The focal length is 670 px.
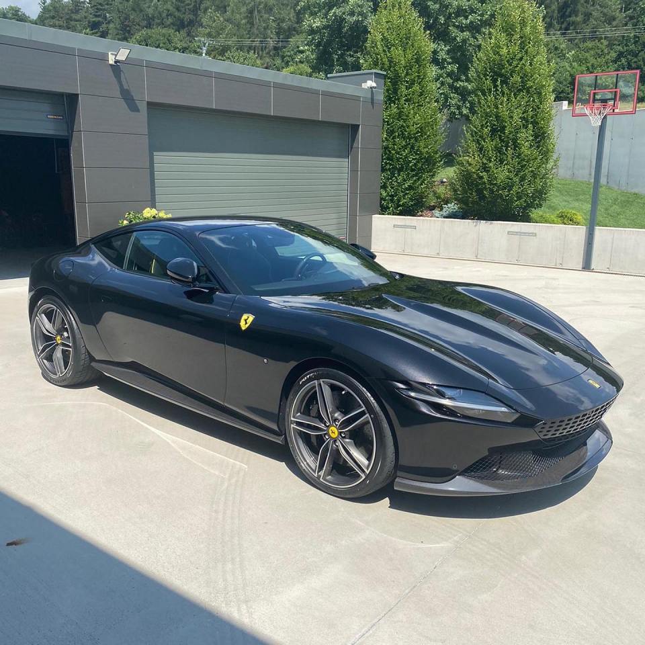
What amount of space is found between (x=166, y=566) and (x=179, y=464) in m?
1.07

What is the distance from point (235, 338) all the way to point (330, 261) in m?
1.12

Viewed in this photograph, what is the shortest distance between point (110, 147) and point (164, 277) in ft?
25.9

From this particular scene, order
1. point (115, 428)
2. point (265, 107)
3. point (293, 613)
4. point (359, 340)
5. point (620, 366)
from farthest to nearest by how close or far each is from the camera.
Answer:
point (265, 107) > point (620, 366) > point (115, 428) > point (359, 340) > point (293, 613)

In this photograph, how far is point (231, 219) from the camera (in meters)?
4.83

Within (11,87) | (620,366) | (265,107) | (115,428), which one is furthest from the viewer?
(265,107)

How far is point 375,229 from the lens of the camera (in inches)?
693

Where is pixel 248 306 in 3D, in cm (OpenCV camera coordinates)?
(-43, -9, 387)

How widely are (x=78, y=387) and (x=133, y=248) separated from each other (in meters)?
1.32

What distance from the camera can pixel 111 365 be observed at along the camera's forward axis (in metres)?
4.80

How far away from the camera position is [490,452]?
3.09 metres

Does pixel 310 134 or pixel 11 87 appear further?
pixel 310 134

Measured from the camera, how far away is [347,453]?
341cm

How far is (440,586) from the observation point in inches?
110

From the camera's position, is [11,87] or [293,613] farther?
[11,87]

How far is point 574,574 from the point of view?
290 centimetres

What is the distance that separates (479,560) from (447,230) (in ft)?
45.5

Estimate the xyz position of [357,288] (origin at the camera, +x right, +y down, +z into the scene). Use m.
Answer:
(0.23, -0.22, 4.38)

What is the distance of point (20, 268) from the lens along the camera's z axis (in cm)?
1267

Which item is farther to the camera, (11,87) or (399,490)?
(11,87)

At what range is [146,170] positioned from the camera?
12.0 meters

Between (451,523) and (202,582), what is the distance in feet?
4.13

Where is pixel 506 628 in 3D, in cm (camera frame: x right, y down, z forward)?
(70, 116, 254)
